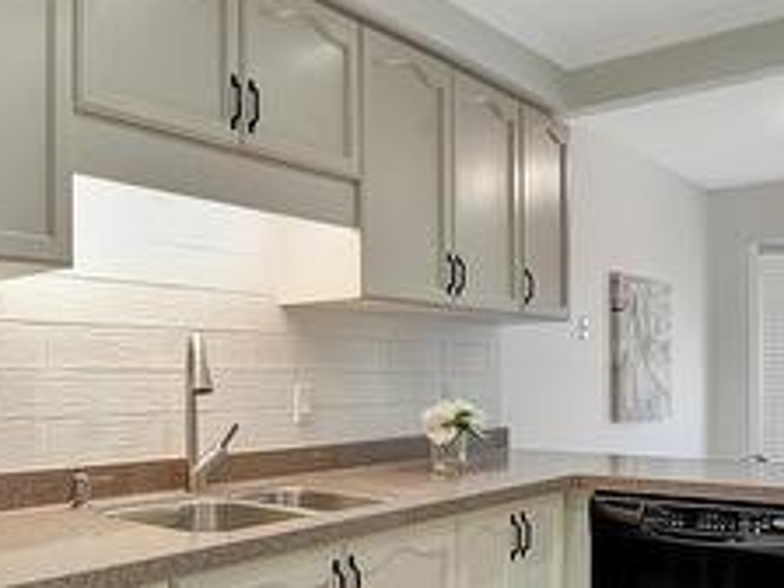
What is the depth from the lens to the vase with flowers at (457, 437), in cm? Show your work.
Edges: (453, 400), (453, 475)
Actual span parallel to the image plane ~ 24.3 cm
Span in the image = 475 - 400 = 75 px
Focal length ~ 880 px
Distance = focal length * actual span / span in the image = 880 * 24.3 / 75 = 285.1 cm
